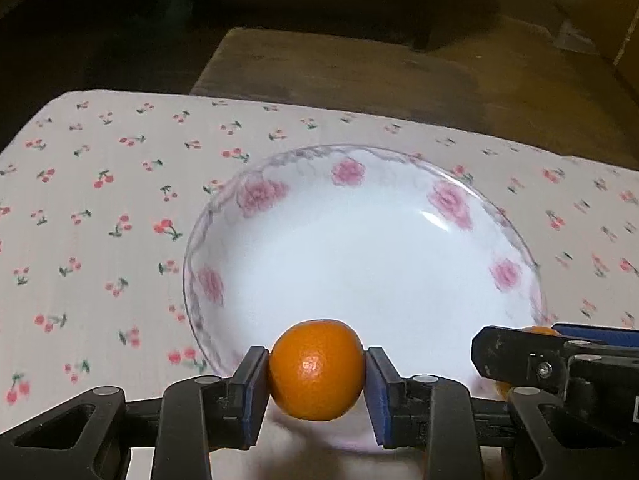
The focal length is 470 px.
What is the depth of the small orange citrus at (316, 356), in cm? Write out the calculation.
Physical span ≈ 3.2 cm
Endpoints: (316, 320), (316, 420)
Span in pixels = 420 - 320 = 100 px
Depth = focal length × physical span / span in pixels = 470 × 3.2 / 100 = 15.0 cm
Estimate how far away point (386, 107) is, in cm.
40.4
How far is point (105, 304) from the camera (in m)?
0.24
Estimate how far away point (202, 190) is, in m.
0.30
